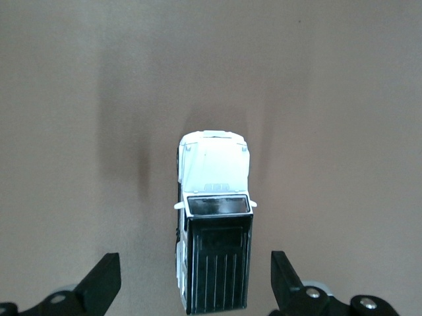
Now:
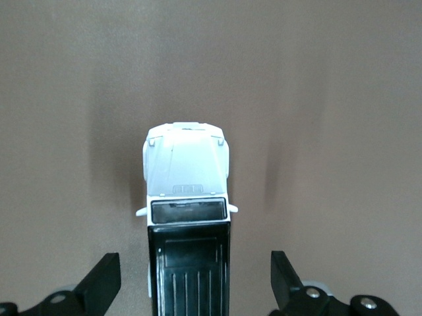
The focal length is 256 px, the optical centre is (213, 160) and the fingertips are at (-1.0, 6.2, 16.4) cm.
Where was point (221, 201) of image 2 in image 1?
[244, 197]
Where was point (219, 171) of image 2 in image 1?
[242, 172]
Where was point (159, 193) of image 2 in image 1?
[193, 190]
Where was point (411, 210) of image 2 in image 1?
[391, 208]
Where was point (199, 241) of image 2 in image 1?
[228, 230]
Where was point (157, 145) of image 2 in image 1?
[193, 149]
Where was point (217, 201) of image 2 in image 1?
[241, 197]
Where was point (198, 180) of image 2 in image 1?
[225, 179]
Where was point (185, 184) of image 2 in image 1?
[215, 183]
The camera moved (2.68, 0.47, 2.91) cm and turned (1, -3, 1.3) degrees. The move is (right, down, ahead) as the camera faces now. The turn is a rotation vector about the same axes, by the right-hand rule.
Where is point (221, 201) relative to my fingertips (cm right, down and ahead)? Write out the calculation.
In image 1: (244, 197)
Lens distortion: small
Corrected for the turn = (244, 197) rotated by (-1, 3, -1.3) degrees = (259, 201)
Disparity in x = 259 - 221 = 38 px
Pixels from centre = 259 - 213 = 46 px
Depth = (focal length * move right - pixels from centre * move ahead) / disparity = (256 * 2.68 - 46 * 2.91) / 38 = (686.08 - 133.86) / 38 = 552.22 / 38 = 14.5 cm
Right of the camera = (x - centre x) * depth / focal length = (221 - 213) * 14.5 / 256 = 0.5 cm
Down from the camera = (y - centre y) * depth / focal length = (201 - 160) * 14.5 / 256 = 2.3 cm
Offset = (right, down, depth) - fingertips = (0.5, 2.3, 14.5) - (-1.0, 6.2, 16.4) = (1.5, -3.9, -1.9) cm
Between the fingers? no
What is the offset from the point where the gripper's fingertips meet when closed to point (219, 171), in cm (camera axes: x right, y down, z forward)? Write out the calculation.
In image 1: (242, 172)
Lens distortion: small
Corrected for the turn = (242, 172) rotated by (-1, 3, -1.3) degrees = (256, 176)
Disparity in x = 256 - 219 = 37 px
Pixels from centre = 256 - 213 = 43 px
Depth = (focal length * move right - pixels from centre * move ahead) / disparity = (256 * 2.68 - 43 * 2.91) / 37 = (686.08 - 125.13) / 37 = 560.95 / 37 = 15.2 cm
Right of the camera = (x - centre x) * depth / focal length = (219 - 213) * 15.2 / 256 = 0.4 cm
Down from the camera = (y - centre y) * depth / focal length = (171 - 160) * 15.2 / 256 = 0.7 cm
Offset = (right, down, depth) - fingertips = (0.4, 0.7, 15.2) - (-1.0, 6.2, 16.4) = (1.4, -5.5, -1.2) cm
Between the fingers? no
